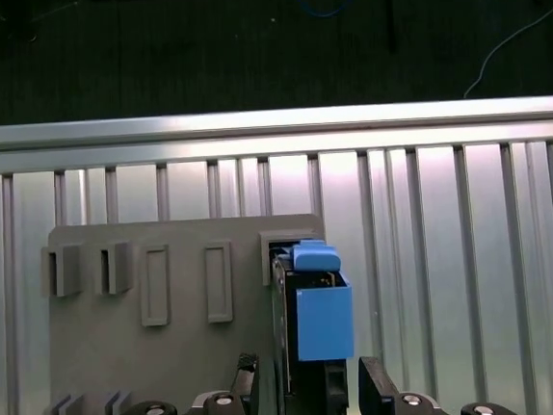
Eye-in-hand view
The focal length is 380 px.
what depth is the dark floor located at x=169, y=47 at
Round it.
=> 111 centimeters.
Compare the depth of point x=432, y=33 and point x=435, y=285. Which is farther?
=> Point x=432, y=33.
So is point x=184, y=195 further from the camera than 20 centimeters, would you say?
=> Yes.
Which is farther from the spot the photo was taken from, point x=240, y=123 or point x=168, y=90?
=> Point x=168, y=90.
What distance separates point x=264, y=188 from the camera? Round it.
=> 30 centimeters.
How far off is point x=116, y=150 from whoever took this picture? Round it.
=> 30 centimeters.
